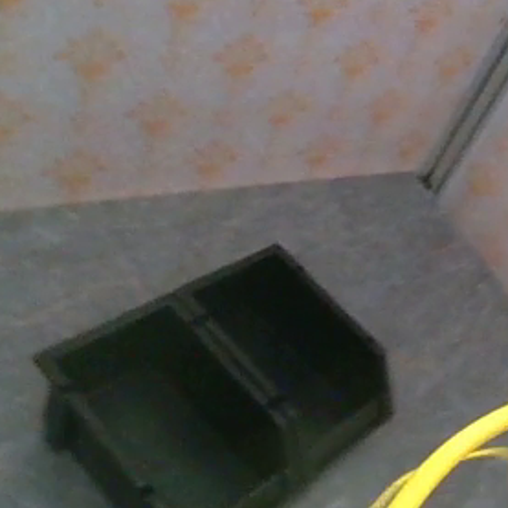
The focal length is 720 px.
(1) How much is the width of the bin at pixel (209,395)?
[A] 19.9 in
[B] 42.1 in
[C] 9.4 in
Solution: C
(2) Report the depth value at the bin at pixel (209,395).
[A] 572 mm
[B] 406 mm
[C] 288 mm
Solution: A
